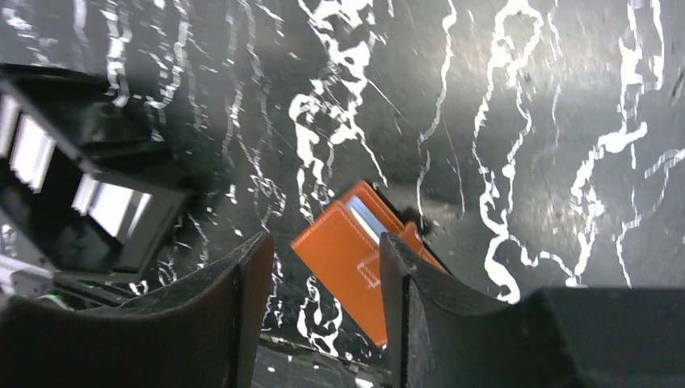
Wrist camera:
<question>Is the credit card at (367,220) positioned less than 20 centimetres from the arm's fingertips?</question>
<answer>yes</answer>
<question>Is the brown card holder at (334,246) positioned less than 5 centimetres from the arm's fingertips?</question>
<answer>no</answer>
